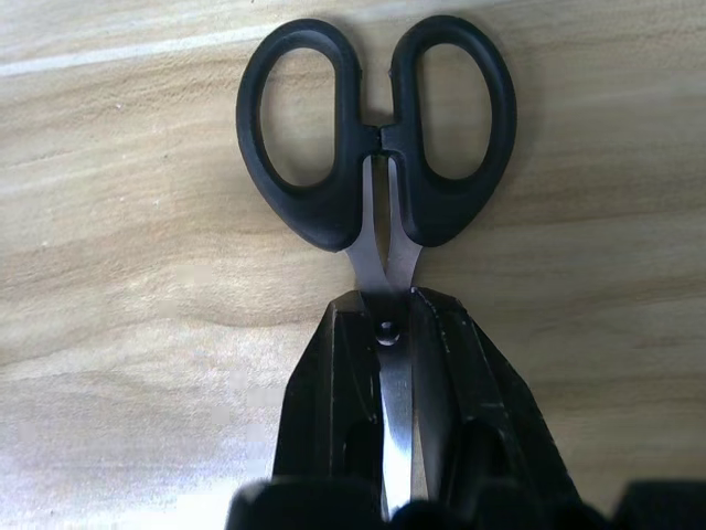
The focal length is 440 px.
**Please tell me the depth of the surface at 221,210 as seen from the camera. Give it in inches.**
4.4

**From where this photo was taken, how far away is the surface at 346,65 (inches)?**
4.0

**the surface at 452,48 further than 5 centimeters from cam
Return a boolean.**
true

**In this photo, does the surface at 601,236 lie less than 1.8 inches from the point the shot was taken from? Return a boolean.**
false

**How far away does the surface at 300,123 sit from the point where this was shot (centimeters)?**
10.9

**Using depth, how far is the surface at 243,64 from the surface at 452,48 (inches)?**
2.1

